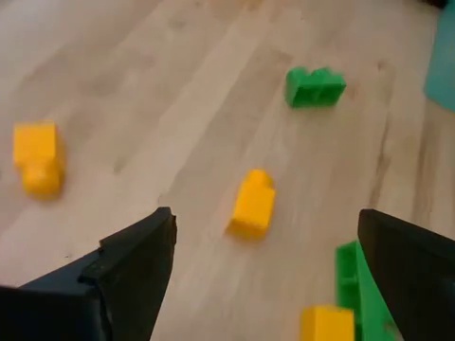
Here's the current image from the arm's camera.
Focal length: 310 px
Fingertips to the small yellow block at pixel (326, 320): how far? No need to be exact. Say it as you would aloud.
Six inches
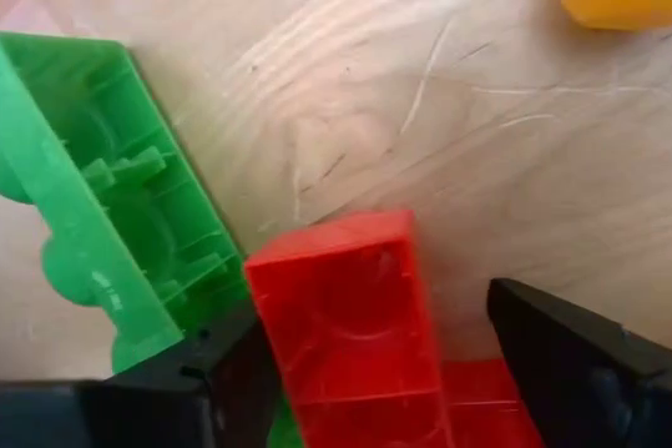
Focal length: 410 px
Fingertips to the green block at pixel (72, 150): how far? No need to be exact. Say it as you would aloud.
Three inches
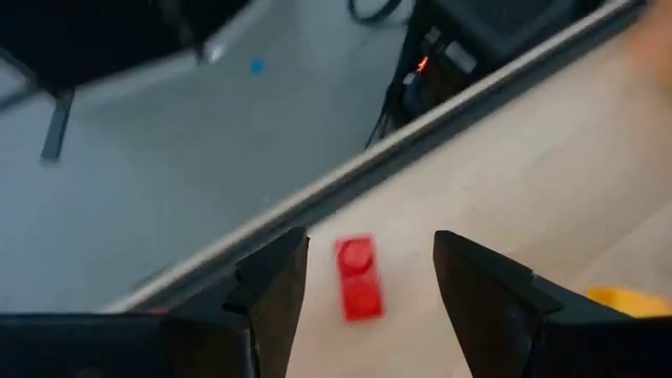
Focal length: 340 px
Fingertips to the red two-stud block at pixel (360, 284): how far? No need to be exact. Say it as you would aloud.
Six inches
